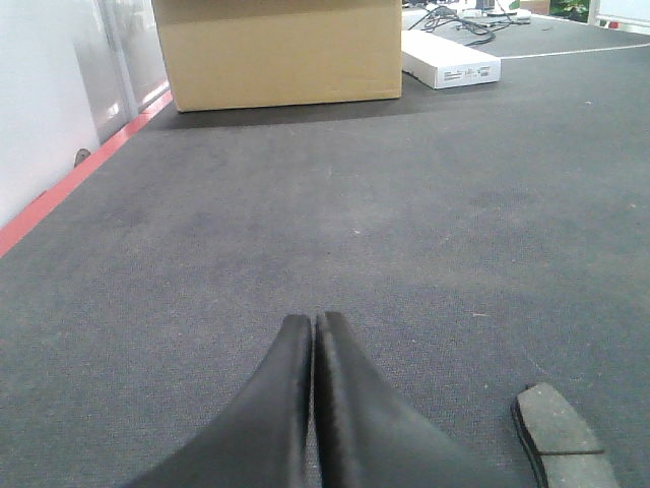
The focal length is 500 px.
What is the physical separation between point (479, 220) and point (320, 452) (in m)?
0.439

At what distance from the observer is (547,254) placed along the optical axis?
444 millimetres

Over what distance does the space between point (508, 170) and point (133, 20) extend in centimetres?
89.2

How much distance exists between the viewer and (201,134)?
0.880m

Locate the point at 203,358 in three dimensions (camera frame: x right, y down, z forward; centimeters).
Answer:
(-7.8, 9.7, 36.2)

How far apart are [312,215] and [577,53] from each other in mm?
1033

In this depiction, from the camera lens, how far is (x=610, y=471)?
246 millimetres

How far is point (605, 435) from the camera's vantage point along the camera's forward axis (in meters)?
0.278

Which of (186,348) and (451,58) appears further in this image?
(451,58)

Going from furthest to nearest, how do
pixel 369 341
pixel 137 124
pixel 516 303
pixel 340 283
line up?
pixel 137 124, pixel 340 283, pixel 516 303, pixel 369 341

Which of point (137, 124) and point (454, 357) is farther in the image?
point (137, 124)

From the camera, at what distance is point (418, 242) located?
1.578 feet

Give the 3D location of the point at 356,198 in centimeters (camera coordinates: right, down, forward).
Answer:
(5.2, -2.9, 58.1)

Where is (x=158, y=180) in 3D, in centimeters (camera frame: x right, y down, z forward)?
(-20.9, -5.9, 68.8)

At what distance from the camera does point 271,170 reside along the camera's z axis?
690mm

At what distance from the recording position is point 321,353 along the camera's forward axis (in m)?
0.102

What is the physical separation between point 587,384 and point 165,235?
0.407 m

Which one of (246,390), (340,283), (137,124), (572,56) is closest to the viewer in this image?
(246,390)

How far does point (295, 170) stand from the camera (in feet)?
2.238

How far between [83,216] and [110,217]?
36mm

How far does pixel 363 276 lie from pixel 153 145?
0.537 m

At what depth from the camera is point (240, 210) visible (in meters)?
0.578

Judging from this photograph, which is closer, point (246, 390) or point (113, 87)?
point (246, 390)
